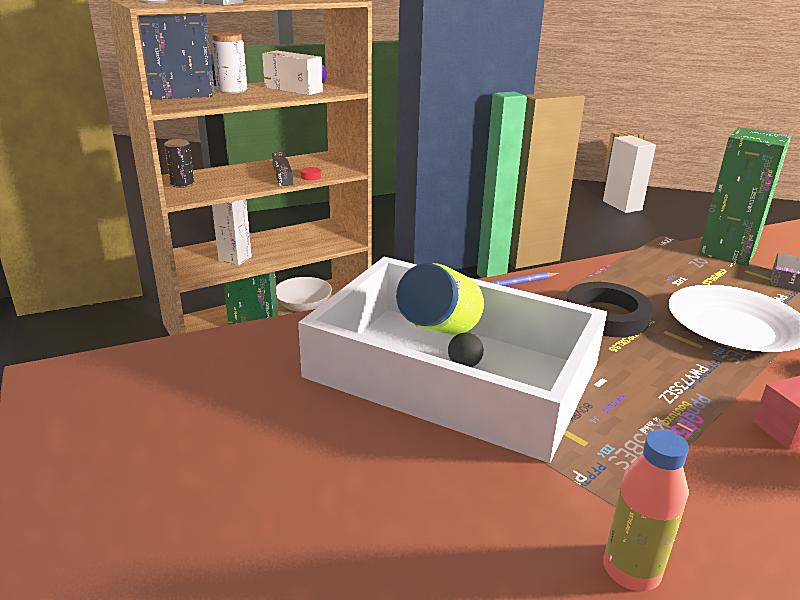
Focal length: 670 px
Any idea how far the box @ 743,194 is from the jar @ 439,299?
A. 24.2 in B. 60.7 in C. 96.2 in D. 38.4 in
A
Any idea how far the plate @ 737,318 is from the pen @ 524,279?
A. 6.7 in B. 11.7 in C. 20.2 in D. 35.1 in
B
Any idea how far the spot at pixel 253,159 is from the spot at pixel 57,379?
A. 89.8 in B. 180.8 in C. 22.1 in D. 44.6 in
A
Any idea how far the spot at pixel 465,137 is from the spot at pixel 643,582?
A. 76.5 in B. 35.6 in C. 164.4 in D. 16.5 in
A
Any idea how far the spot at pixel 364,389 is from the spot at pixel 87,455?
A. 11.3 in B. 5.3 in C. 1.1 in D. 2.4 in
A
In terms of distance to the camera, which is greater: the box @ 743,194 or the spot at pixel 363,260?
A. the spot at pixel 363,260 B. the box @ 743,194
A
